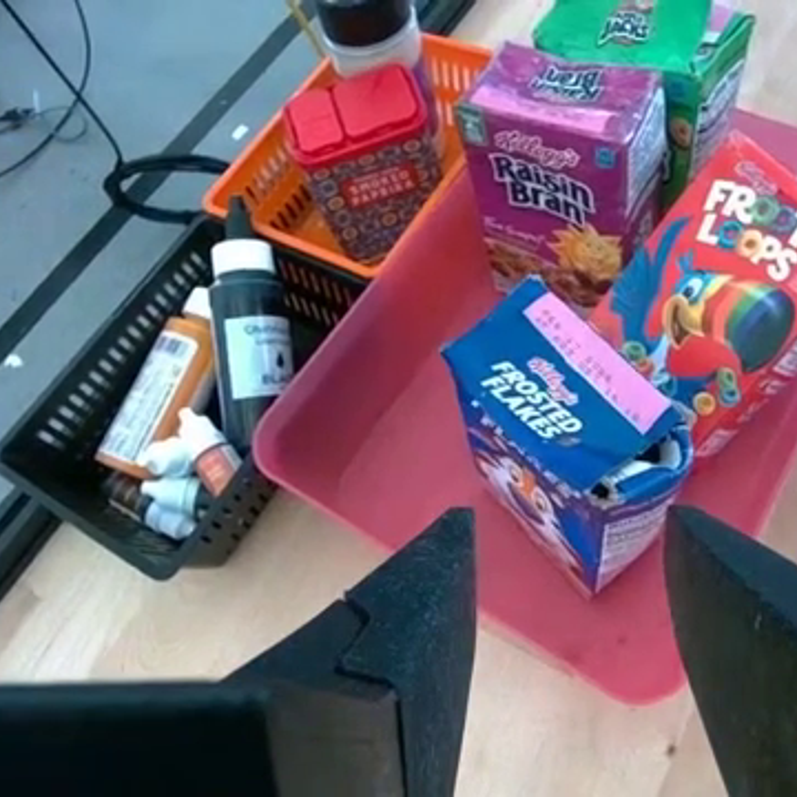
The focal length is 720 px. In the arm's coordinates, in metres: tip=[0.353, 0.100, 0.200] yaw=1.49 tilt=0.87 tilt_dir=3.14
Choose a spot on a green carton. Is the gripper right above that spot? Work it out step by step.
Green carton: pixel (682, 36)
Spot straight below the gripper: (573, 703)
Gap right in the picture ≈ 0.054 m
Gap up in the picture ≈ 0.220 m
Picture right, in the arm's axes = (cos(yaw), sin(yaw)) = (cos(1.49), sin(1.49)) = (0.081, 0.997)
Picture up, in the arm's axes = (-sin(yaw), cos(yaw)) = (-0.997, 0.081)
Move = gap right × picture right + gap up × picture up = 0.054 × (0.081, 0.997) + 0.220 × (-0.997, 0.081) = (-0.215, 0.072) m
Target = tip + move = (0.353, 0.100) + (-0.215, 0.072) = (0.138, 0.172) m
Distance to move = √((-0.215)² + 0.072²) = 0.227 m
Lined up (within 0.02 m)? 0.227 ≥ 0.02, so no
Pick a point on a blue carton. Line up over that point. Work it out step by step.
Blue carton: pixel (578, 435)
Spot straight below the gripper: (573, 703)
Gap right in the picture ≈ 0.005 m
Gap up in the picture ≈ 0.060 m
Picture right, in the arm's axes = (cos(yaw), sin(yaw)) = (cos(1.49), sin(1.49)) = (0.081, 0.997)
Picture up, in the arm's axes = (-sin(yaw), cos(yaw)) = (-0.997, 0.081)
Move = gap right × picture right + gap up × picture up = 0.005 × (0.081, 0.997) + 0.060 × (-0.997, 0.081) = (-0.059, 0.010) m
Target = tip + move = (0.353, 0.100) + (-0.059, 0.010) = (0.294, 0.110) m
Distance to move = √((-0.059)² + 0.010²) = 0.060 m
Lined up before the move (within 0.02 m)? 0.060 ≥ 0.02, so no
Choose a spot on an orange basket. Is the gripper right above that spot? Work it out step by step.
Orange basket: pixel (264, 176)
Spot straight below the gripper: (573, 703)
Gap right in the picture ≈ -0.149 m
Gap up in the picture ≈ 0.256 m
Picture right, in the arm's axes = (cos(yaw), sin(yaw)) = (cos(1.49), sin(1.49)) = (0.081, 0.997)
Picture up, in the arm's axes = (-sin(yaw), cos(yaw)) = (-0.997, 0.081)
Move = gap right × picture right + gap up × picture up = -0.149 × (0.081, 0.997) + 0.256 × (-0.997, 0.081) = (-0.267, -0.128) m
Target = tip + move = (0.353, 0.100) + (-0.267, -0.128) = (0.086, -0.028) m
Distance to move = √((-0.267)² + (-0.128)²) = 0.296 m
Lined up (within 0.02 m)? 0.296 ≥ 0.02, so no
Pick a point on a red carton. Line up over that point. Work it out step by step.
Red carton: pixel (742, 286)
Spot straight below the gripper: (573, 703)
Gap right in the picture ≈ 0.072 m
Gap up in the picture ≈ 0.136 m
Picture right, in the arm's axes = (cos(yaw), sin(yaw)) = (cos(1.49), sin(1.49)) = (0.081, 0.997)
Picture up, in the arm's axes = (-sin(yaw), cos(yaw)) = (-0.997, 0.081)
Move = gap right × picture right + gap up × picture up = 0.072 × (0.081, 0.997) + 0.136 × (-0.997, 0.081) = (-0.130, 0.083) m
Target = tip + move = (0.353, 0.100) + (-0.130, 0.083) = (0.223, 0.183) m
Distance to move = √((-0.130)² + 0.083²) = 0.154 m
Lined up before the move (within 0.02 m)? 0.154 ≥ 0.02, so no
